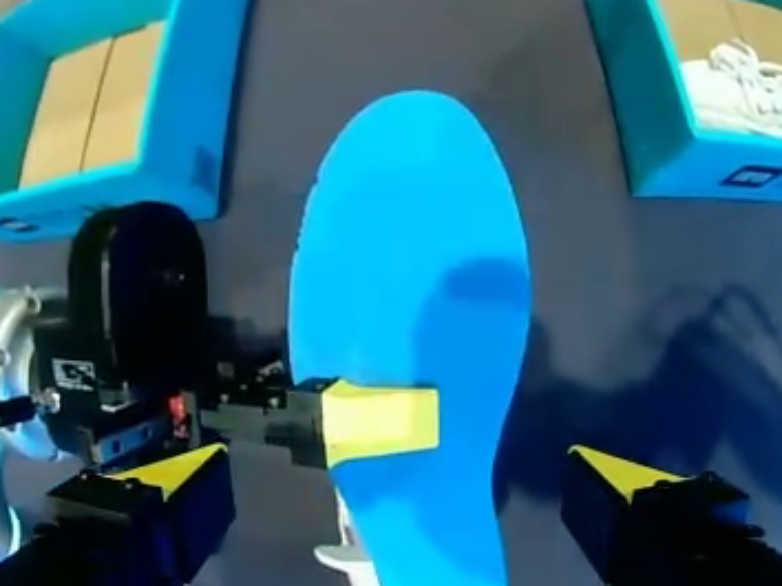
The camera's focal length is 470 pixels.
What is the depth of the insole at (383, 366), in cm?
17.0
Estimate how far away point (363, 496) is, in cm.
17.0
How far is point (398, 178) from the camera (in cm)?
16.8
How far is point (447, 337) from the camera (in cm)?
16.0
